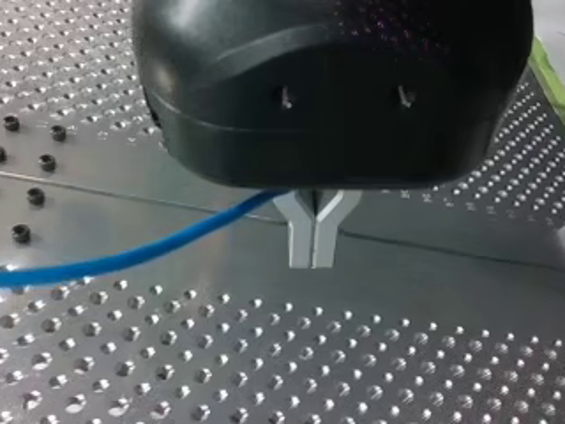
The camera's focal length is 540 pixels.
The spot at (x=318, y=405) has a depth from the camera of 29 centimeters.
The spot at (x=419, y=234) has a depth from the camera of 41 centimeters.
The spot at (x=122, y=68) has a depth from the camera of 44 centimeters.
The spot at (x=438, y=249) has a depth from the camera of 41 centimeters.
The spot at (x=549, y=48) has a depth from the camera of 77 centimeters.
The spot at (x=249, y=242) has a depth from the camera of 35 centimeters.
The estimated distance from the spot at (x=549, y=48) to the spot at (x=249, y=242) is 63 centimeters.
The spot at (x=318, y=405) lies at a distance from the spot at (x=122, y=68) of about 31 centimeters.
